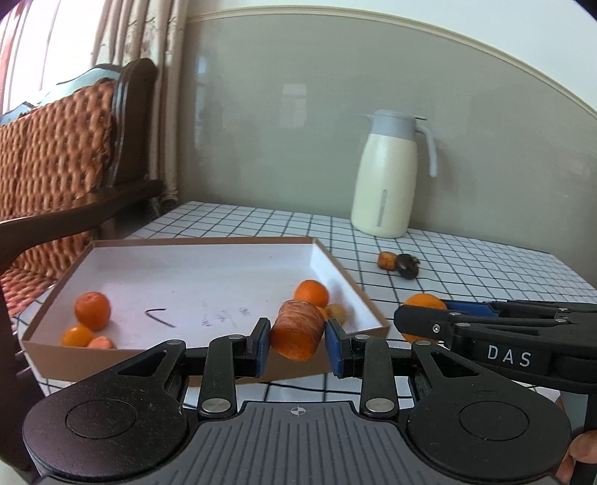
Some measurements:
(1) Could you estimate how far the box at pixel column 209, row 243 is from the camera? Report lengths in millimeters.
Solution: 366 mm
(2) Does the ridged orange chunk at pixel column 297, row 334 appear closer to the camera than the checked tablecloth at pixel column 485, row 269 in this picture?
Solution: yes
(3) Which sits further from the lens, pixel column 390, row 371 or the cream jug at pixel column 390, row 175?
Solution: the cream jug at pixel column 390, row 175
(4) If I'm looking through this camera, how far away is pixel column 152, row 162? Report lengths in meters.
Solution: 0.643 m
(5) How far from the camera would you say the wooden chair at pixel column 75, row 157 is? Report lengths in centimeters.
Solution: 49.4 cm
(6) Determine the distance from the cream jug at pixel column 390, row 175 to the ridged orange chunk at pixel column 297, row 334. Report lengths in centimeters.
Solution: 47.7 cm
